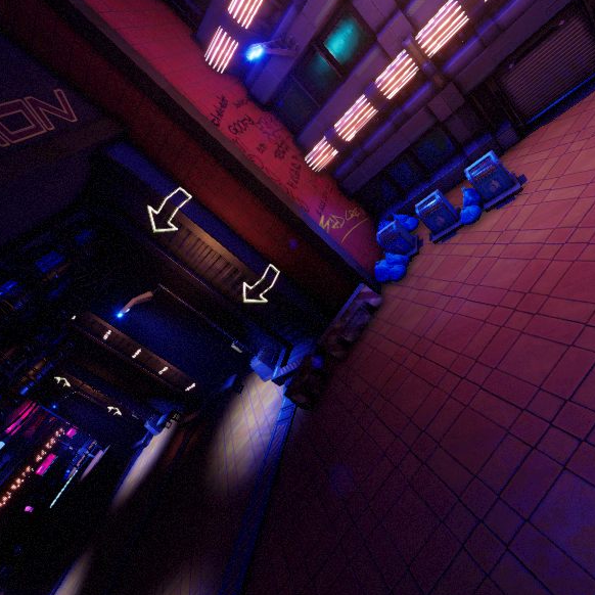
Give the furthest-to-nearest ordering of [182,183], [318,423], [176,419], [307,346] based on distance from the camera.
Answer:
[176,419] > [307,346] > [182,183] > [318,423]

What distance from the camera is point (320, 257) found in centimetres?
1111

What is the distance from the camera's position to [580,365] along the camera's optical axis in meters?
5.03

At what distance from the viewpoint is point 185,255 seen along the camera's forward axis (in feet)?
38.5

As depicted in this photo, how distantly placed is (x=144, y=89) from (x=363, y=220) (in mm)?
8599

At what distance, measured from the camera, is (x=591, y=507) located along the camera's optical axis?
3.95 metres

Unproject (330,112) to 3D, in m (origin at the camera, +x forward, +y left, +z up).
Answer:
(11.55, -1.19, 6.57)

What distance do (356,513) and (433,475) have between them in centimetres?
182

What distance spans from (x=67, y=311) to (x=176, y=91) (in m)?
7.61

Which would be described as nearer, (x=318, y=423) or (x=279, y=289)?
(x=318, y=423)

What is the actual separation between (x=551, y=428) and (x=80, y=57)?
1339 cm

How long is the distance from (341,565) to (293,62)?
44.9 feet

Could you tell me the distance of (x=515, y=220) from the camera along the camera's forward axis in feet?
27.3

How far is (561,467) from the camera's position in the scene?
4414mm

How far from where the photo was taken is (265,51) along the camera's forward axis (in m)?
9.10

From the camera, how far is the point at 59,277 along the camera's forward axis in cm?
1082

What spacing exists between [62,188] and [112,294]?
7210 millimetres

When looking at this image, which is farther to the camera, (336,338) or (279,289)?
(279,289)

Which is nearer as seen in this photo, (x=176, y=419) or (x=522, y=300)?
(x=522, y=300)

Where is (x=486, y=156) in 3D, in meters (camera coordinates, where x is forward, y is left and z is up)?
(9.16, -5.37, 4.00)

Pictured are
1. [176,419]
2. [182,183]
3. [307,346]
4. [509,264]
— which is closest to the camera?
[509,264]

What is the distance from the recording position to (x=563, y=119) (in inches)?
374

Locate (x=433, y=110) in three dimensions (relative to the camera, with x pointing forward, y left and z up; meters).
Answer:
(10.57, -4.48, 6.11)
